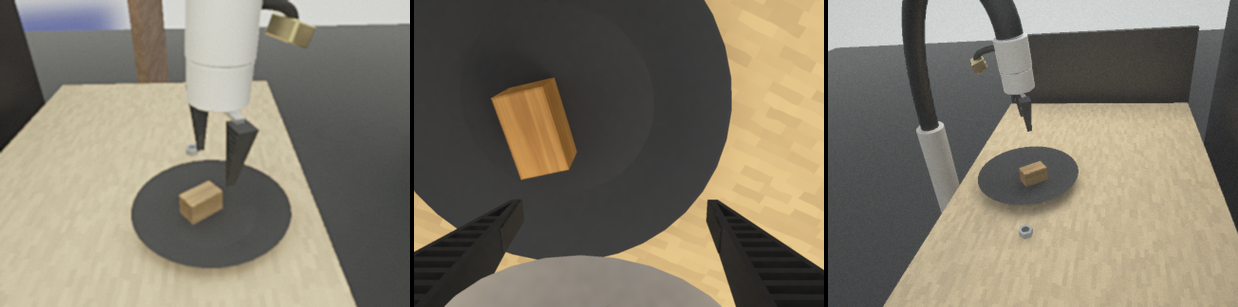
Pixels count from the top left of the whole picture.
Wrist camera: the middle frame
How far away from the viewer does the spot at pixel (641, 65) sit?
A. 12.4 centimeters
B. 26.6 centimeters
B
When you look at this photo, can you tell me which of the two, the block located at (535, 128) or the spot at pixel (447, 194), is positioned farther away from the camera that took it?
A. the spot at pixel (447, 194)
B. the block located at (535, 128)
A
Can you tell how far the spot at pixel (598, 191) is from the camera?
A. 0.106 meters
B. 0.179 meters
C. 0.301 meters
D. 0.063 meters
C
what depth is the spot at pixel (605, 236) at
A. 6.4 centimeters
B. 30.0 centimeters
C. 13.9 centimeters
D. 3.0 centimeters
B
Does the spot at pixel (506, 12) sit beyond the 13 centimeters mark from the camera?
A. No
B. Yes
B
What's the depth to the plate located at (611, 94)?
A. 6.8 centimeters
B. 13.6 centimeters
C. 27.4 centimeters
C
